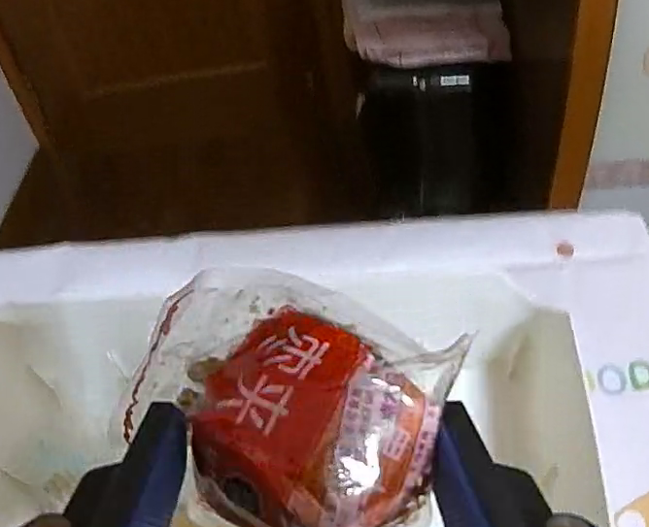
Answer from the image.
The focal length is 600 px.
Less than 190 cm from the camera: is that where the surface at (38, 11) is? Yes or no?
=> Yes.
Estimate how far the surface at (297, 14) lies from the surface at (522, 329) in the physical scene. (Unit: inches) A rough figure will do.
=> Roughly 48 in in a straight line.
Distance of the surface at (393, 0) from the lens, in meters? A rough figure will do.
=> About 0.99 m from the camera.
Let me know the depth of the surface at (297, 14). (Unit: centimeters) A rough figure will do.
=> Maybe 132 cm.
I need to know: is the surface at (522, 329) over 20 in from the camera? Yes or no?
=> No.
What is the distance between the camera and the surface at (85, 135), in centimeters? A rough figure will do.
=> Its depth is about 159 cm.
